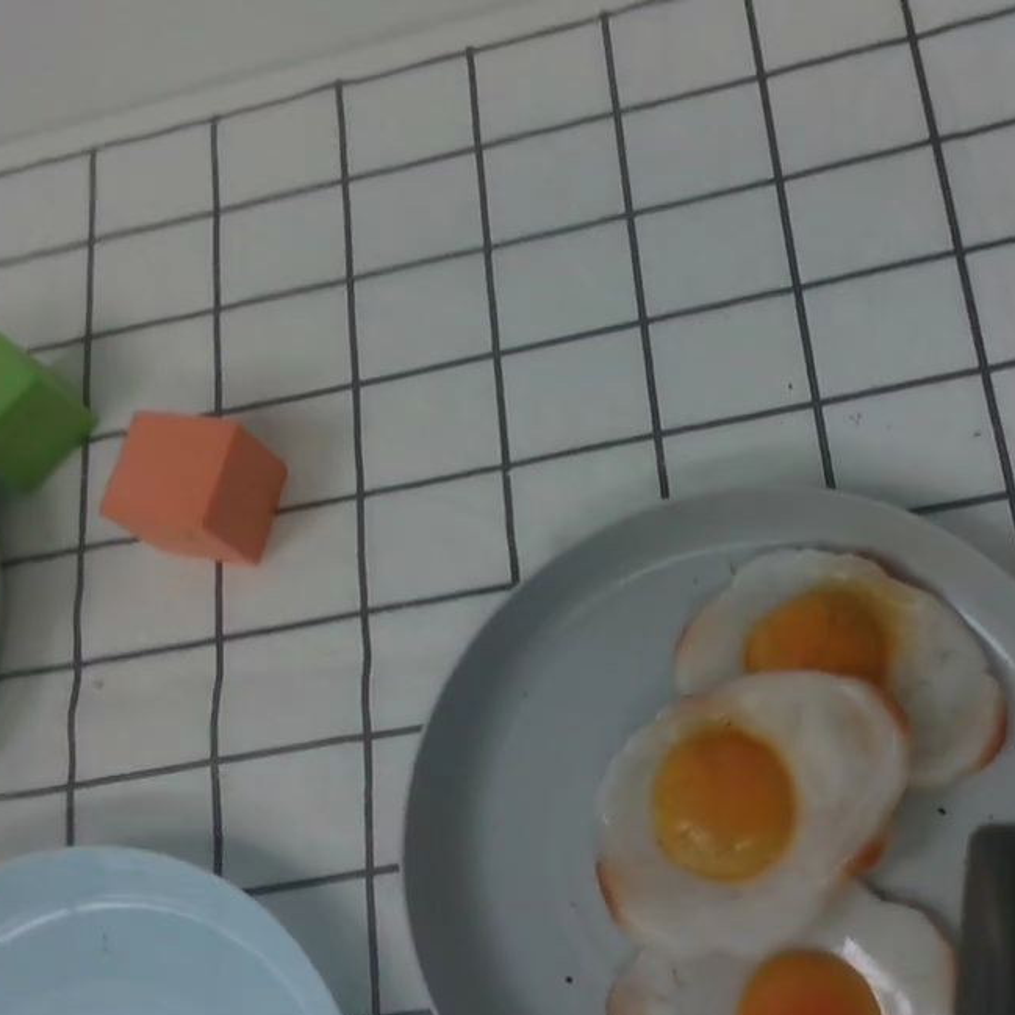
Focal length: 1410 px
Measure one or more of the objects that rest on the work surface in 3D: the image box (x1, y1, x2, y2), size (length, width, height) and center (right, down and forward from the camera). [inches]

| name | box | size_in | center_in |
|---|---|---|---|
| orange block | [100, 411, 288, 565] | [1.6, 1.5, 1.4] | [-3.6, -0.1, 17.6] |

